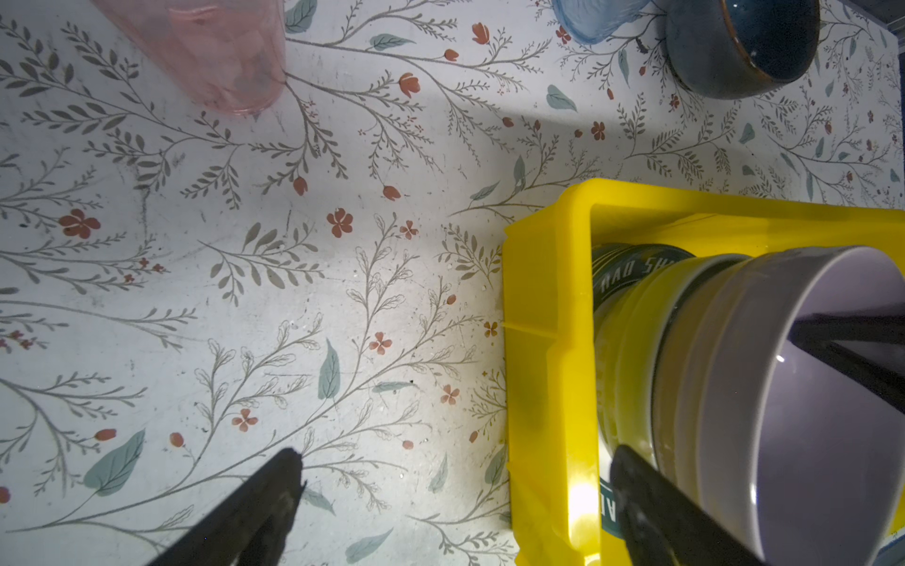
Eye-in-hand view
the pink tumbler left/right of gripper = left
lateral correction for the dark blue bowl at x=740, y=45 = right
the dark blue bowl at x=740, y=45 offset from the jaw tips along pointing direction (cm) = 24.2
